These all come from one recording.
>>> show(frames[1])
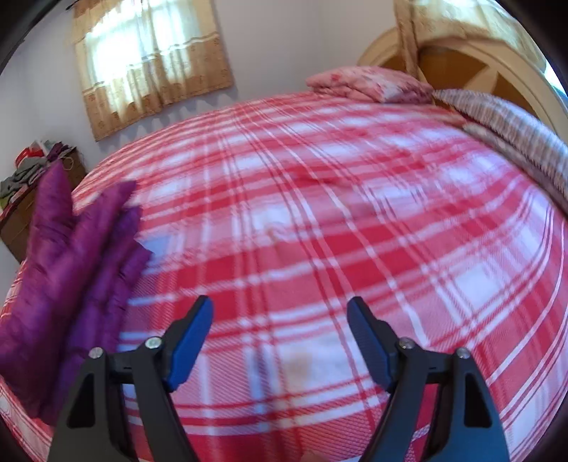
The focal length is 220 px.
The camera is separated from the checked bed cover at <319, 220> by 24 centimetres.
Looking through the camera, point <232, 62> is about 145 centimetres away.
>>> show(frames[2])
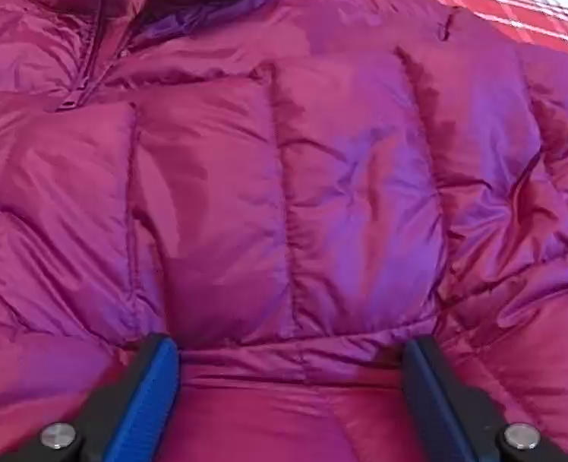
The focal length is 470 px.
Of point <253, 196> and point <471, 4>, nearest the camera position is point <253, 196>.
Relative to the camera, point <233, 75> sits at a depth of 16 centimetres.
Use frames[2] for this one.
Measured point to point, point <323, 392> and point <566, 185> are 9 centimetres apart.
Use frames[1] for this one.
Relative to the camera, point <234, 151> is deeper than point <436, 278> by 28 centimetres.
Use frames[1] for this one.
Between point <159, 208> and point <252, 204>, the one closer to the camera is point <252, 204>.
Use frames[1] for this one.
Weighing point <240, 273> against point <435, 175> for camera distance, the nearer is point <240, 273>.
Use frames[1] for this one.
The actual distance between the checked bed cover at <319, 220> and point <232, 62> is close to 206 centimetres.
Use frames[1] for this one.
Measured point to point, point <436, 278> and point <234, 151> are 44 centimetres apart.
